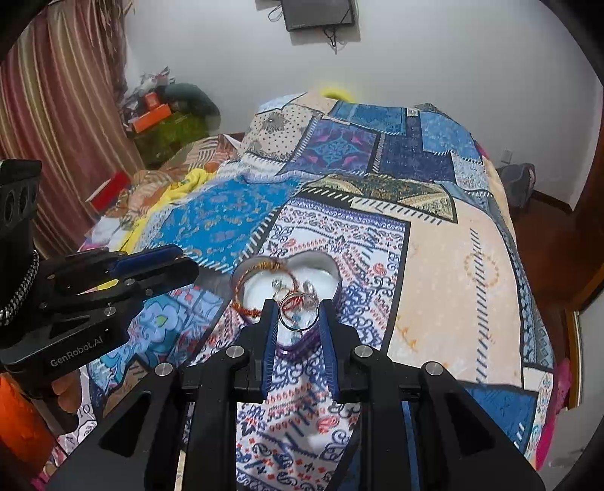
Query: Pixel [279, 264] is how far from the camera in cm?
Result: 22.7 cm
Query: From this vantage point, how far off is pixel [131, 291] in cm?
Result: 10.3 cm
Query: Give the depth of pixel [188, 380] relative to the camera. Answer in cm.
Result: 6.6 cm
